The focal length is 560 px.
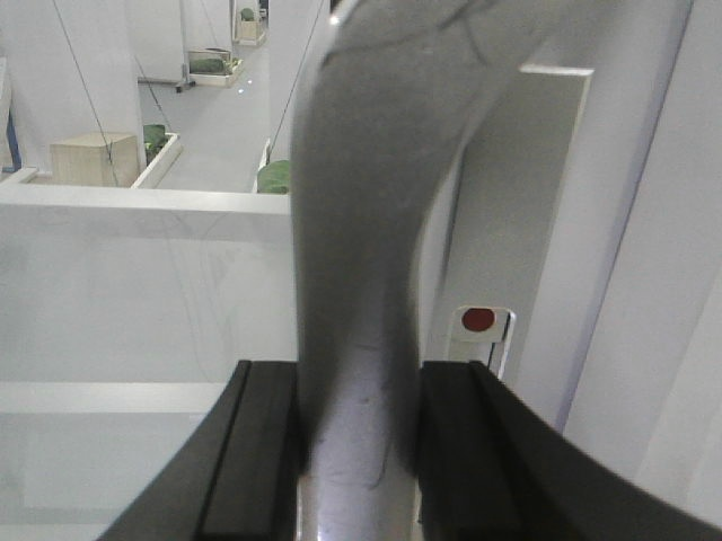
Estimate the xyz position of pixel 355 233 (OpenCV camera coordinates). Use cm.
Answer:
(0.0, -0.2, 7.9)

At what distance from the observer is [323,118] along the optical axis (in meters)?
0.070

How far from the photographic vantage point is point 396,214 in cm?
7.7

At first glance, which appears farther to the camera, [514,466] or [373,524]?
[373,524]

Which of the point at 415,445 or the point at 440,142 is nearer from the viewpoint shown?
the point at 440,142

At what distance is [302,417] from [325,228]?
38 millimetres

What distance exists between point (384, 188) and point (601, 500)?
0.048 meters

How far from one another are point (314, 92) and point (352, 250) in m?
0.023

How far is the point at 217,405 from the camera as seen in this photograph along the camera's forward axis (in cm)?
9.7

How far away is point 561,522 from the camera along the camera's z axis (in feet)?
0.216

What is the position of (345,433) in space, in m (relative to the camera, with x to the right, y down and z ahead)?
(-0.002, 0.032, 0.097)

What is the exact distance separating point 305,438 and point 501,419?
3.5cm

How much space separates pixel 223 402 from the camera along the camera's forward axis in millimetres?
97

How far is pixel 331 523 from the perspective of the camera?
10.6 centimetres

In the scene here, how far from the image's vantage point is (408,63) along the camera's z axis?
6.5 centimetres

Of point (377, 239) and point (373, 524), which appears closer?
point (377, 239)

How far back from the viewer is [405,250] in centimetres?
8.1

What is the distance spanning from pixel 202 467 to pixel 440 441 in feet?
0.118

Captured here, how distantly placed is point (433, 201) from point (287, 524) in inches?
2.01

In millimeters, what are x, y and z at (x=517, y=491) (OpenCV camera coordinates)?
(21, 32, 75)

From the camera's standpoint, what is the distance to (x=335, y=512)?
0.104 meters
